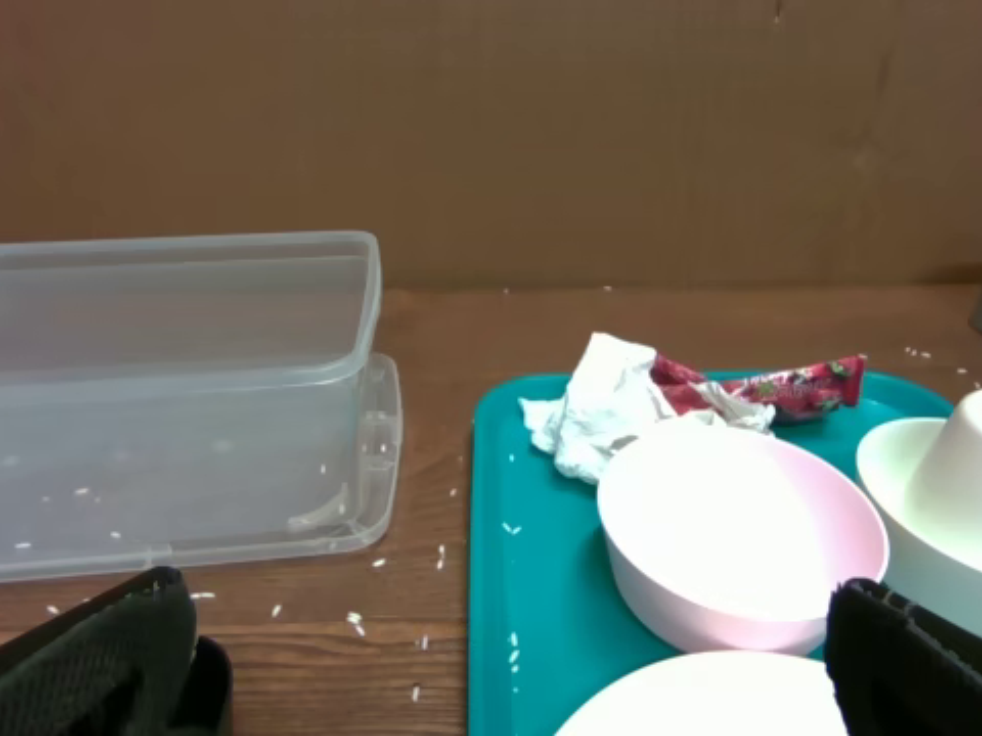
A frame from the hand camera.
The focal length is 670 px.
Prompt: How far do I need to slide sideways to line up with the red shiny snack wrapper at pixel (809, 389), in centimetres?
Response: Maybe 17.3 centimeters to the right.

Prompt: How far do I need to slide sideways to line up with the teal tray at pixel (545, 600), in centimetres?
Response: Maybe 1.5 centimeters to the right.

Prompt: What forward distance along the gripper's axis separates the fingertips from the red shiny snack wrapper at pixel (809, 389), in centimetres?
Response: 27.5 centimeters along the approach axis.

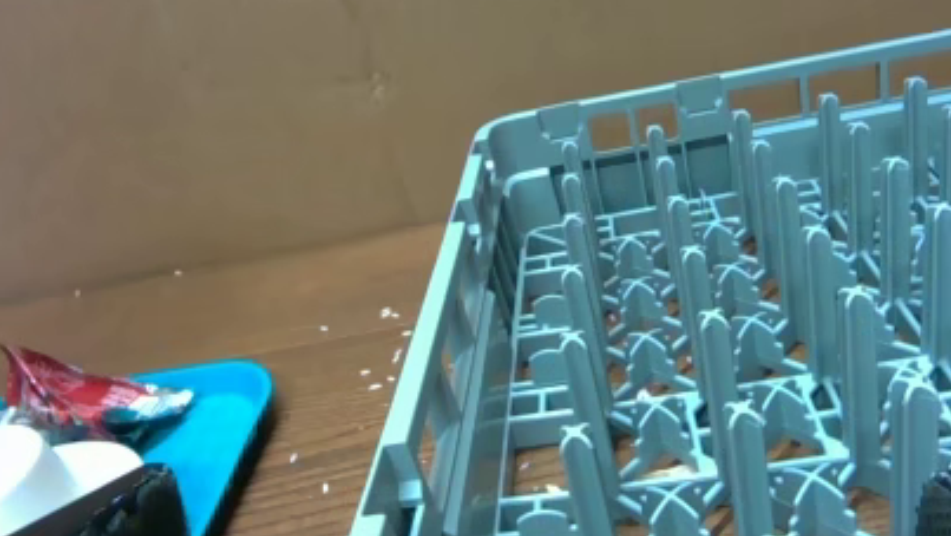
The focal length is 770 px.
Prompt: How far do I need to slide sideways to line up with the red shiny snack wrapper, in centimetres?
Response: Maybe 27.7 centimeters to the left.

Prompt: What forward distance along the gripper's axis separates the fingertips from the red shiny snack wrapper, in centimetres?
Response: 28.4 centimeters along the approach axis.

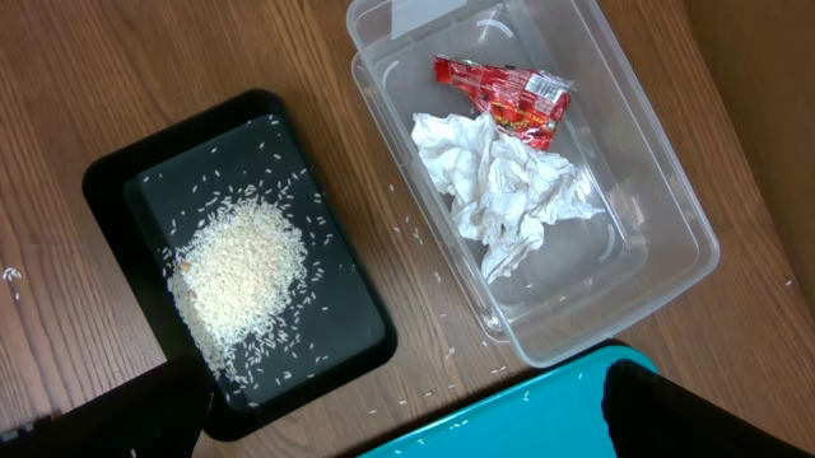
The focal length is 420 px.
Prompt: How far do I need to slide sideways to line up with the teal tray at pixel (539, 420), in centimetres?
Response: Maybe 13.1 centimeters to the right.

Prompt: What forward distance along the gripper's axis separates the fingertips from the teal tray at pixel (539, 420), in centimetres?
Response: 21.8 centimeters along the approach axis.

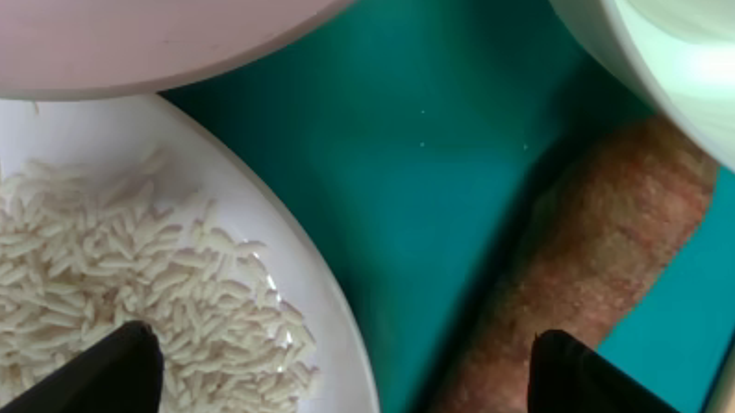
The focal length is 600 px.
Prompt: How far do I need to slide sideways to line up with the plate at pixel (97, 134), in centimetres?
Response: Maybe 4.8 centimeters to the left.

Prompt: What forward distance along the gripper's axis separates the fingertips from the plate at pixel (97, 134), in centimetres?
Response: 3.4 centimeters along the approach axis.

